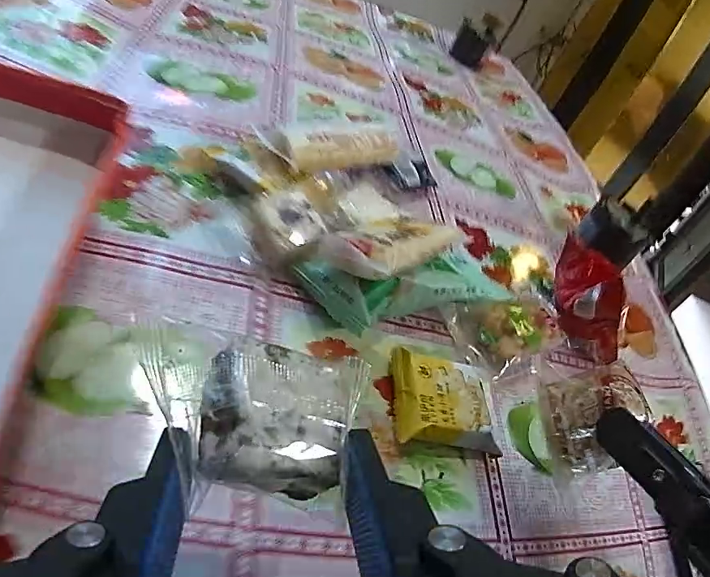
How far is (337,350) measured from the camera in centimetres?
23.3

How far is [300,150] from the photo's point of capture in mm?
272

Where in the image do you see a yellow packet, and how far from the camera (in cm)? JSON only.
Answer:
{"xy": [440, 406], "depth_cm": 21.9}

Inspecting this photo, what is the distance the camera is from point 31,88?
19.0cm

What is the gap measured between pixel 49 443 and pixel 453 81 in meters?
0.579

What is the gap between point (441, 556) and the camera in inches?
2.92

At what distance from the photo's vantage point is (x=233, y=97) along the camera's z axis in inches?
13.28

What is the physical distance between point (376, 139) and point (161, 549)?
27.4 centimetres

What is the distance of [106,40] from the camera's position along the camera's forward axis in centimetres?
31.5

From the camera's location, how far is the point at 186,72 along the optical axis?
337 millimetres

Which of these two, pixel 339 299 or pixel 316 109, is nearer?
pixel 339 299

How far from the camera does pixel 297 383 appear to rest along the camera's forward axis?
139 millimetres

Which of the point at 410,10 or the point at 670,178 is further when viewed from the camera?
the point at 670,178

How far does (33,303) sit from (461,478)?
197 mm

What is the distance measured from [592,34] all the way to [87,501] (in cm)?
171.1

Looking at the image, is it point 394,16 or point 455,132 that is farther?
point 394,16

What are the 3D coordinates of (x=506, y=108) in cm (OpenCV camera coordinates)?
(20.3, -23.1, 60.0)

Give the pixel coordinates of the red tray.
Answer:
(66, 245)

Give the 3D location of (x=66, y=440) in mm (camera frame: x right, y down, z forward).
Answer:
(-101, 54, 150)
